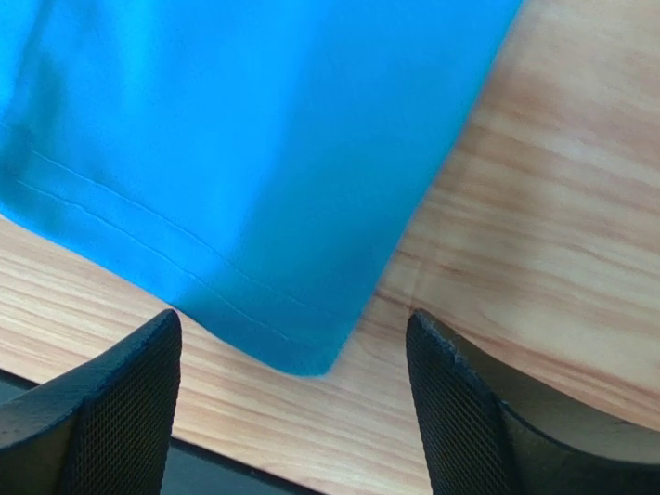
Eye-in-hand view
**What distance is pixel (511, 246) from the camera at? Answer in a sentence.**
Pixel (511, 246) sits about 0.142 m away.

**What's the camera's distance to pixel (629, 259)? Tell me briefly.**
Somewhere near 0.139 m.

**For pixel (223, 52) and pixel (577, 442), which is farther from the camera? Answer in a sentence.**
I think pixel (223, 52).

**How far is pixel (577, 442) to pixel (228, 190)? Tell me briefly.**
Roughly 0.094 m in a straight line.

